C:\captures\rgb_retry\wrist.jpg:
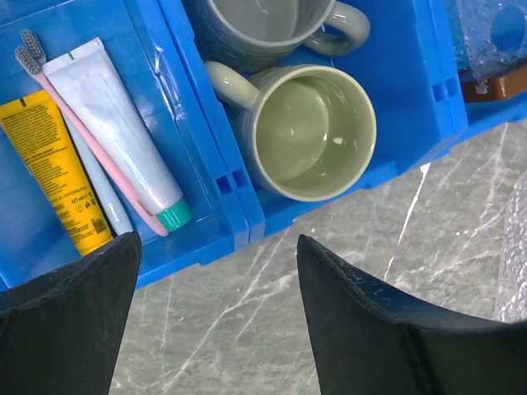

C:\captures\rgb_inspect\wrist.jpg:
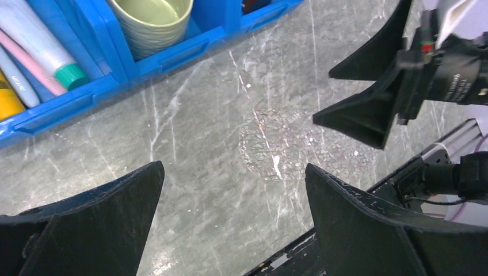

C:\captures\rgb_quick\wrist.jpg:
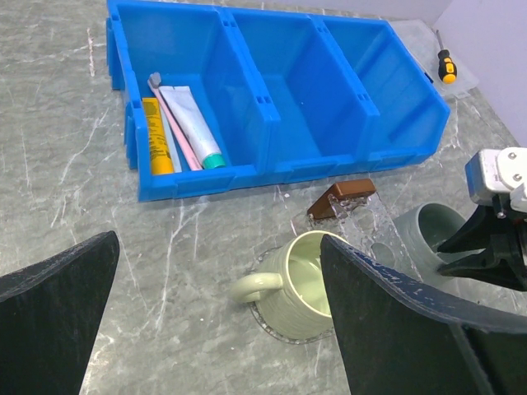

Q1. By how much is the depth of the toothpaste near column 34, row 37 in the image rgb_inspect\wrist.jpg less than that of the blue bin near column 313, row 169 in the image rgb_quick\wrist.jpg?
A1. 209 mm

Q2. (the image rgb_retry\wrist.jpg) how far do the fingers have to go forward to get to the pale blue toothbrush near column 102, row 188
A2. 113 mm

